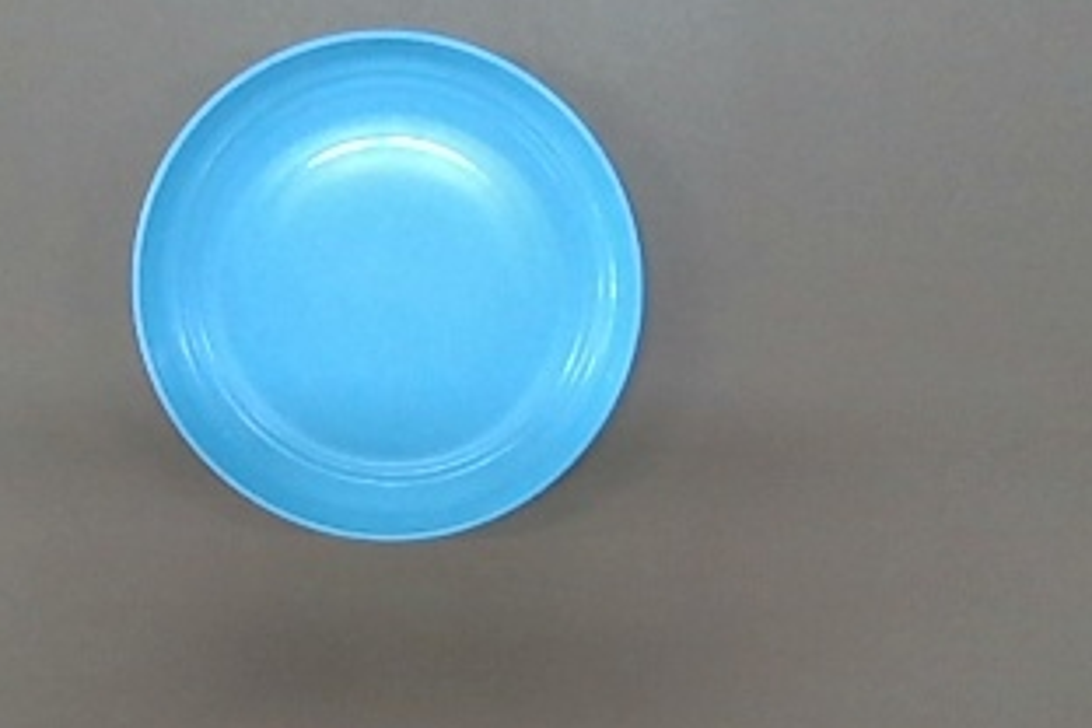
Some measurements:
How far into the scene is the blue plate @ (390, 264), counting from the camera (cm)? 54.1
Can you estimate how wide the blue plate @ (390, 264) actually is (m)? 0.197
